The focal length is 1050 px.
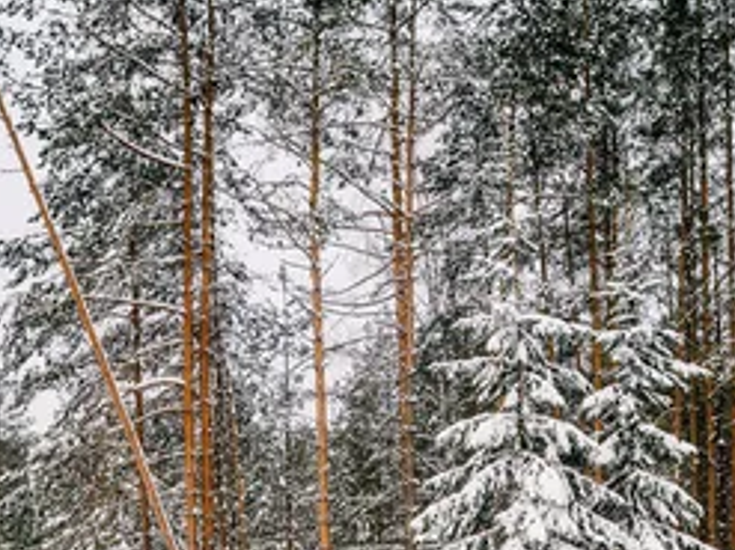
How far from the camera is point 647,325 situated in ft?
47.3

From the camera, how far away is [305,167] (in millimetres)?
16661

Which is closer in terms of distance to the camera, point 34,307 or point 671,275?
point 34,307

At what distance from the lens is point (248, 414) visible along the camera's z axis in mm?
26487

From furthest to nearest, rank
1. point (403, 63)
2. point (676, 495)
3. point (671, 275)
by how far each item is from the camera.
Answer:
point (671, 275) → point (403, 63) → point (676, 495)

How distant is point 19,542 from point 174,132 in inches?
931

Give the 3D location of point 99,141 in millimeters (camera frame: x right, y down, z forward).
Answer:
(-3832, -1919, 14819)

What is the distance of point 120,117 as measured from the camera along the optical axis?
48.5 ft

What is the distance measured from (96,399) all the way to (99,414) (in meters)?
0.51

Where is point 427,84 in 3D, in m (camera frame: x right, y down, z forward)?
(0.94, -3.03, 16.62)

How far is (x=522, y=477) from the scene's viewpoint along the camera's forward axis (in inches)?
487

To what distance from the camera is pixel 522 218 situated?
44.1ft

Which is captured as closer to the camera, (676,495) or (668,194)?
(676,495)

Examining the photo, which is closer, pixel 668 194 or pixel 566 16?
pixel 566 16

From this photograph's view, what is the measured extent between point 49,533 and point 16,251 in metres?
12.0

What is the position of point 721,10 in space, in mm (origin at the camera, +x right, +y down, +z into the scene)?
(6405, -4816, 19180)

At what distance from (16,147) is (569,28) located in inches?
364

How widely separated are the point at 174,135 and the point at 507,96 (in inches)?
208

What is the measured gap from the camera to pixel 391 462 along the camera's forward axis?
24047mm

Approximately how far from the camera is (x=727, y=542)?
2054cm

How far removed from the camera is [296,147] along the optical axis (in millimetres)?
16034

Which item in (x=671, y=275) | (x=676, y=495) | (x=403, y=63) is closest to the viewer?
(x=676, y=495)

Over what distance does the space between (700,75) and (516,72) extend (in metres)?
4.35
